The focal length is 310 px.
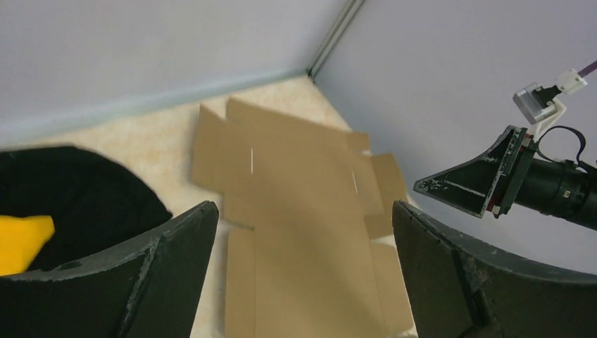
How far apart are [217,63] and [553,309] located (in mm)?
666

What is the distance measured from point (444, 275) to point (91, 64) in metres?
0.54

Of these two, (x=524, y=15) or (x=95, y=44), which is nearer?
(x=95, y=44)

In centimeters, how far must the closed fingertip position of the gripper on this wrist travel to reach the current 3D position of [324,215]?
48.3

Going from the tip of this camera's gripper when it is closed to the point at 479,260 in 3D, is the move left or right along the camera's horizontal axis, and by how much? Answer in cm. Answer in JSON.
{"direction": "right", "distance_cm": 4.6}

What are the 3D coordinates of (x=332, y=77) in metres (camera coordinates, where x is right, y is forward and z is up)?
(0.086, 0.902, 0.270)

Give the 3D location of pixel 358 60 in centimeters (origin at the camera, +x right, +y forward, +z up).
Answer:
(15.1, 82.9, 29.5)

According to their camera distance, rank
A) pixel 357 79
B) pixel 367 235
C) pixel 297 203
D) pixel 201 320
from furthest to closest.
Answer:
pixel 357 79 → pixel 367 235 → pixel 297 203 → pixel 201 320

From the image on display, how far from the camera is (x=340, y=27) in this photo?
31.85 inches

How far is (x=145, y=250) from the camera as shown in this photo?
0.09m

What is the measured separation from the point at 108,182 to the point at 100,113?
0.474 ft

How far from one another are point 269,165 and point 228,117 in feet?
0.45

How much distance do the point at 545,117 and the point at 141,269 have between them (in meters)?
0.40

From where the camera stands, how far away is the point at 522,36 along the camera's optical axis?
0.58 m

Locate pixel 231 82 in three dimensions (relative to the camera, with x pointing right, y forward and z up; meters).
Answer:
(-0.167, 0.704, 0.200)

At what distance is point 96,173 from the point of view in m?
0.45

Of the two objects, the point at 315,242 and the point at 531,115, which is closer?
the point at 531,115

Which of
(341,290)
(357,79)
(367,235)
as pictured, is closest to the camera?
(341,290)

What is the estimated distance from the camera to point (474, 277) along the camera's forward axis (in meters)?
0.08

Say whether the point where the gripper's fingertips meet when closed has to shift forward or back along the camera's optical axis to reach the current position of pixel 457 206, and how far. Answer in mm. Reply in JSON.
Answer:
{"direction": "forward", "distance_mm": 189}

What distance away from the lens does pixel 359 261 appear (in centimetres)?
60.4

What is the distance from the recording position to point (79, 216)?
0.41 m

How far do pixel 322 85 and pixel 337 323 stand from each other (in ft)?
2.20

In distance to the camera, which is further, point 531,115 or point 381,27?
point 381,27

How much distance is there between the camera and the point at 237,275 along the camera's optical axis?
478mm

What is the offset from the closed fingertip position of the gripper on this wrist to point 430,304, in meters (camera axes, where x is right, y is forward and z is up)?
(0.044, -0.045, -0.028)

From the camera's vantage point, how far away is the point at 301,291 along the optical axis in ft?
1.69
